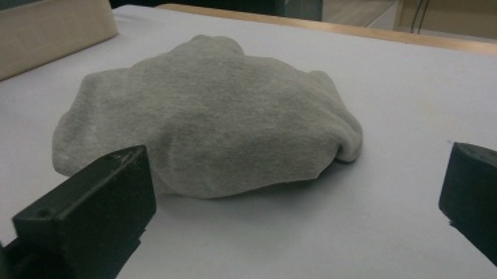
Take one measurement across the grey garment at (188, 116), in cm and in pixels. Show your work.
Real size ≈ 18.4 cm
Edges: (63, 116), (353, 116)
Size in the image = 353 − 63 = 290 px
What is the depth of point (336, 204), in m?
0.20
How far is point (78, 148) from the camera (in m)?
0.16
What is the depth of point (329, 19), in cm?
264.4
